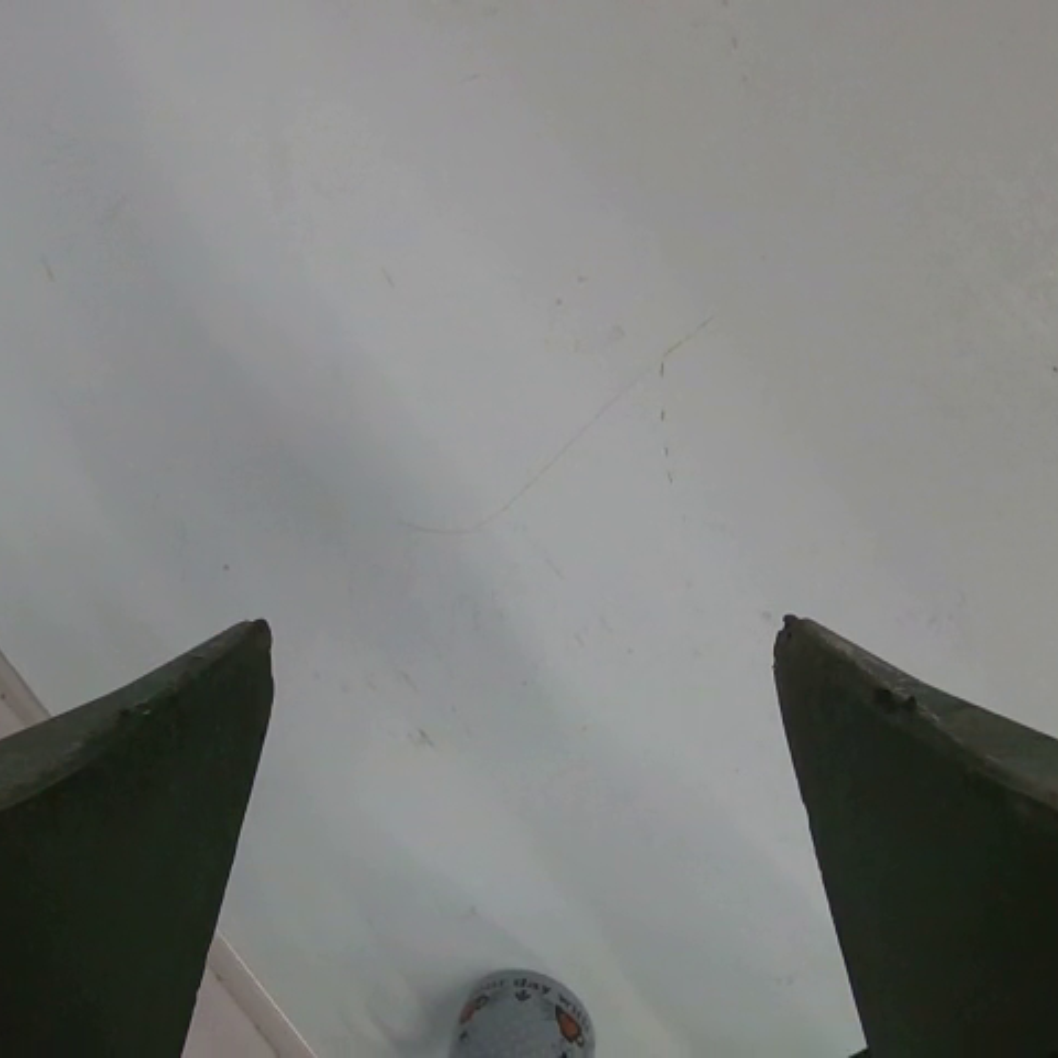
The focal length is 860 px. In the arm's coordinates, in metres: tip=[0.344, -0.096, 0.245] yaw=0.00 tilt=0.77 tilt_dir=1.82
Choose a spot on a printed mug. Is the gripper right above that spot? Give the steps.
Printed mug: pixel (523, 1019)
Where the gripper would land: (653, 504)
Gap right in the image: about -0.054 m
Gap up in the image: about -0.238 m
Image right, in the arm's axes = (cos(yaw), sin(yaw)) = (cos(0.00), sin(0.00)) = (1.000, 0.000)
Image up, in the arm's axes = (-sin(yaw), cos(yaw)) = (0.000, 1.000)
Move = gap right * image right + gap up * image up = -0.054 * (1.000, 0.000) + (-0.238) * (0.000, 1.000) = (-0.054, -0.238) m
New position = tip + move = (0.344, -0.096) + (-0.054, -0.238) = (0.290, -0.334) m
Distance to move = sqrt((-0.054)^2 + (-0.238)^2) = 0.244 m
Lined up (within 0.02 m)? 0.244 >= 0.02, so no
